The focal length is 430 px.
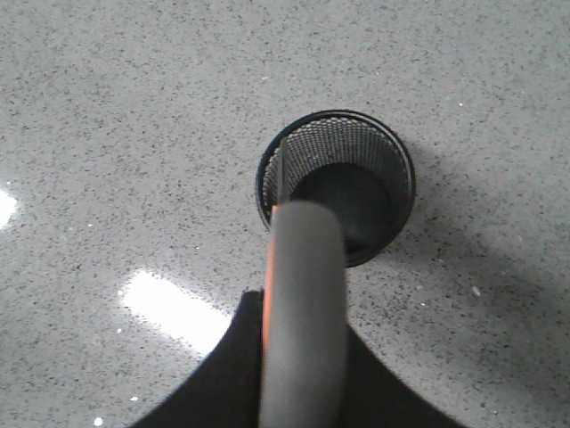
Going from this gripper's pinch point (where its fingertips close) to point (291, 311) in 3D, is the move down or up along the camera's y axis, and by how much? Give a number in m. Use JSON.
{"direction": "up", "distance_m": 0.018}

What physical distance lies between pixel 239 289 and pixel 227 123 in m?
0.140

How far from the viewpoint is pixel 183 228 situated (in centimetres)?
35.9

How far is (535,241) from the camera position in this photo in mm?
312

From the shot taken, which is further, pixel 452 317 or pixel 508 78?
pixel 508 78

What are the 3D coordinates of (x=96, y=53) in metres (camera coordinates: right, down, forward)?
(-0.180, -0.141, 0.412)

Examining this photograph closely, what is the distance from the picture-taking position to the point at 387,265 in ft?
1.065

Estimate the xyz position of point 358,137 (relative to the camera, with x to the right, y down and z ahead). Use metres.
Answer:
(0.045, -0.043, 0.278)

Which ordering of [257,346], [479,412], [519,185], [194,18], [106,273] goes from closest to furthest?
[257,346], [479,412], [519,185], [106,273], [194,18]

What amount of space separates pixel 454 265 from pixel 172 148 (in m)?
0.246

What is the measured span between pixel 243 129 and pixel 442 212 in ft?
0.569

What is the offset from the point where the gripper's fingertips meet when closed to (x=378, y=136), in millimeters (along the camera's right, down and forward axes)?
(52, -72, 141)

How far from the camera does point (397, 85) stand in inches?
14.02

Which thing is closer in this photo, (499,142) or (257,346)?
(257,346)

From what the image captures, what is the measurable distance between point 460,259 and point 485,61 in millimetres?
159

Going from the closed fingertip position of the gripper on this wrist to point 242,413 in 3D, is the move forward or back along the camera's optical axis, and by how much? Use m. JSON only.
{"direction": "back", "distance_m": 0.053}

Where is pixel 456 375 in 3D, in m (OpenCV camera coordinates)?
(0.115, 0.117, 0.301)

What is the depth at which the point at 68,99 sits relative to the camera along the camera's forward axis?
406 mm

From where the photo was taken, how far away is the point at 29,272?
37.4 cm

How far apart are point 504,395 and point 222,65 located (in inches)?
13.21

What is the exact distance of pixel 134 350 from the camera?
343 mm

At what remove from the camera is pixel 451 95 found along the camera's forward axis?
1.137 feet

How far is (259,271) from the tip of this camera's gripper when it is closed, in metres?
0.225

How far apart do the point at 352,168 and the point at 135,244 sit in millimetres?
188

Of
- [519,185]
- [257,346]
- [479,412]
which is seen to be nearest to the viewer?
[257,346]

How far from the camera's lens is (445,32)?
36.0 centimetres
